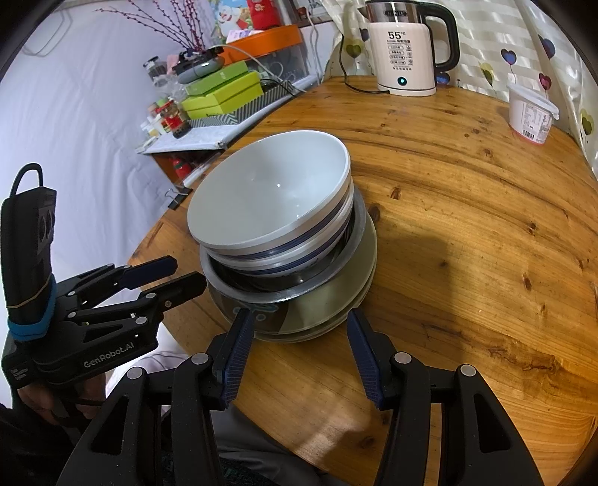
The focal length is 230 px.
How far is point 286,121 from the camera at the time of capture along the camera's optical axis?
1.346 feet

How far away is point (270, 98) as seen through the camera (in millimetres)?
518

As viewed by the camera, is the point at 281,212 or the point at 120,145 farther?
the point at 120,145

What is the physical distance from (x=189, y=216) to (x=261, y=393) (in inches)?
5.62

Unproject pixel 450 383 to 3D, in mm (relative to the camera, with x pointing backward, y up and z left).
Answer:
(-61, -48, -56)

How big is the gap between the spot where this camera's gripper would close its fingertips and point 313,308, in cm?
2.3

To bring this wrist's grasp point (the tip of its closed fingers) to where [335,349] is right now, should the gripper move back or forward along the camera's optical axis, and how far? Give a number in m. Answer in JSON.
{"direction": "forward", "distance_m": 0.034}

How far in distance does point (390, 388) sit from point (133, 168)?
1.22m

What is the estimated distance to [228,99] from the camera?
0.47 m

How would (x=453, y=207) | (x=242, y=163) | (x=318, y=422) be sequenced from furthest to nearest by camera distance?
(x=453, y=207) → (x=242, y=163) → (x=318, y=422)

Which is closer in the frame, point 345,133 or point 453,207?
point 453,207

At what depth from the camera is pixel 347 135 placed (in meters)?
0.32

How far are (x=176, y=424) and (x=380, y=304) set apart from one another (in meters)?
0.16

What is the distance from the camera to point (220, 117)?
502mm

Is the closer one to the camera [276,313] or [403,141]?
[276,313]

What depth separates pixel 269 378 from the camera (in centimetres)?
16.3

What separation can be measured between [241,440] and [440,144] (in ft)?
1.56

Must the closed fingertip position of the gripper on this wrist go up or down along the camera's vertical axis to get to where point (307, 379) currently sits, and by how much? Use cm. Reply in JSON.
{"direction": "down", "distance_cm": 5.8}

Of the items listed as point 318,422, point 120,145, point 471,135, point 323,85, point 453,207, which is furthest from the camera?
point 120,145

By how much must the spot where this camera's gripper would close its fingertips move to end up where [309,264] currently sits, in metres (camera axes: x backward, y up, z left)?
(-0.002, 0.030, -0.005)

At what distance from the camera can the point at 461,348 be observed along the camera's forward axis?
130mm

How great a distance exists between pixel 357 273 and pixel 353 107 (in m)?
0.38

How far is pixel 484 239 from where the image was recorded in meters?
0.17

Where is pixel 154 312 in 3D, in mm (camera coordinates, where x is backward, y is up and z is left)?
(-117, -36, 88)

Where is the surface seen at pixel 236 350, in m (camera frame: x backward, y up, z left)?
(-0.084, -0.038, 0.025)

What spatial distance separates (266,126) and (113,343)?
462mm

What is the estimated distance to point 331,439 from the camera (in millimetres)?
124
